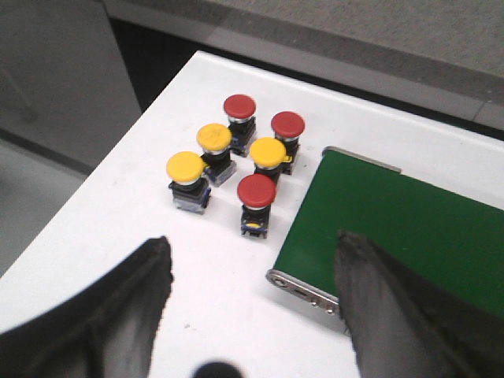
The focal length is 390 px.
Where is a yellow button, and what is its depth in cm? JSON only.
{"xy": [268, 151], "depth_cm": 40.0}
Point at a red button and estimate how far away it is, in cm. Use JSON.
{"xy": [256, 188], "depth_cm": 37.3}
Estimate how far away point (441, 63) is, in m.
0.452
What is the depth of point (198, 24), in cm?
58.3
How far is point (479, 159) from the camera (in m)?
0.484
